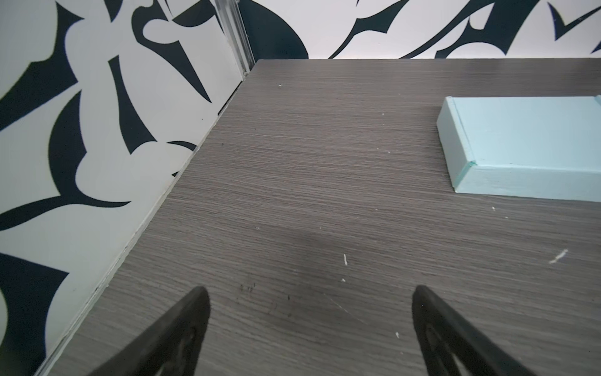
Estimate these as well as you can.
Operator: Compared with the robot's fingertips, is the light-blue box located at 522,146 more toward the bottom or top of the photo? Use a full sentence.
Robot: The light-blue box located at 522,146 is closer to the top edge than the robot's fingertips.
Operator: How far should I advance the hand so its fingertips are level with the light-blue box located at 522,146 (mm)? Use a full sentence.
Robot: The gripper's remaining advance to be level with the light-blue box located at 522,146 is 133 mm.
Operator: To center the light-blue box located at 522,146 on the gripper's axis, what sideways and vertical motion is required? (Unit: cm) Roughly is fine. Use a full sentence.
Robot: To center the light-blue box located at 522,146 on the tool axis, the gripper moves 21 cm to the right and 2 cm up.
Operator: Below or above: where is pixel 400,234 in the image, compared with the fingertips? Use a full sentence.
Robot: In the image, pixel 400,234 is above the fingertips.
